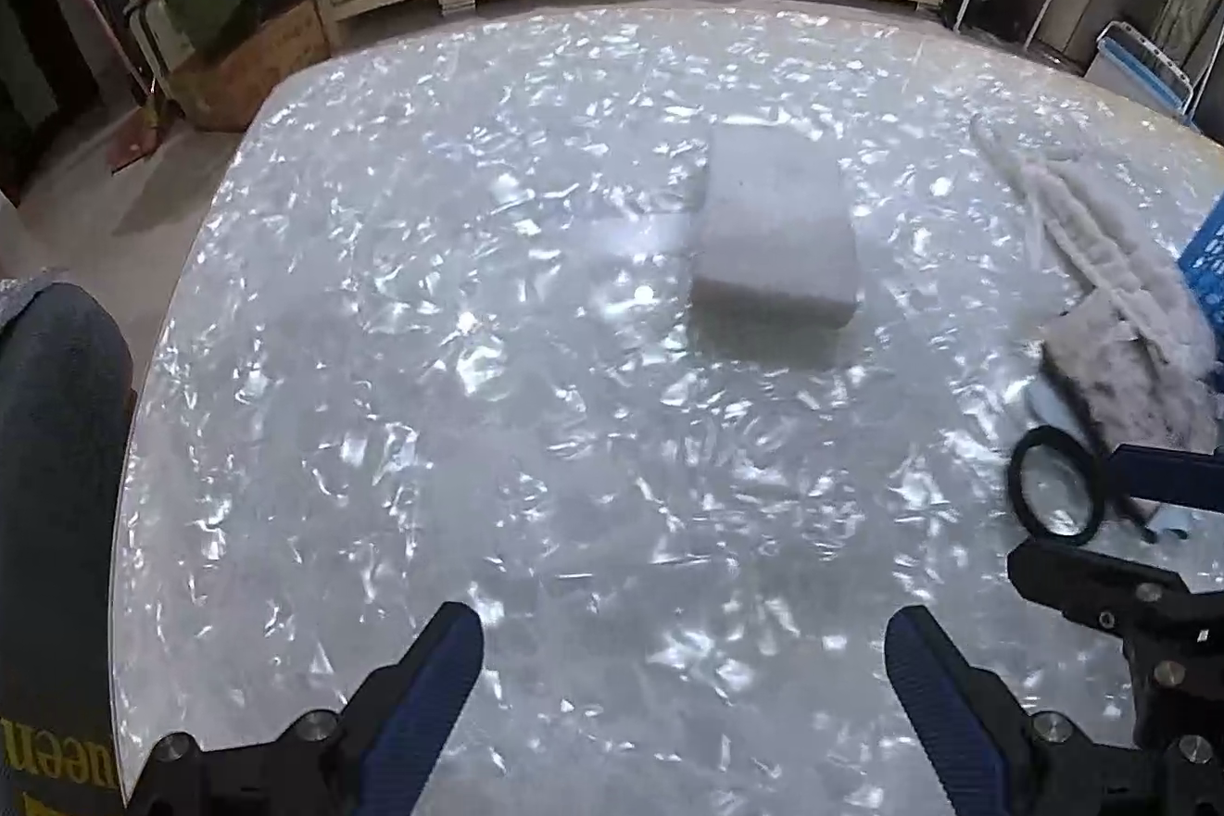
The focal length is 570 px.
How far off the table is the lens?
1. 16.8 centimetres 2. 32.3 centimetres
1
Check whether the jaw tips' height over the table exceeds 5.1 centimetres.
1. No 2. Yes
1
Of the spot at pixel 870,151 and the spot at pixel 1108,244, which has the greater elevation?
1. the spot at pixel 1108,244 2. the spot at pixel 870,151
1
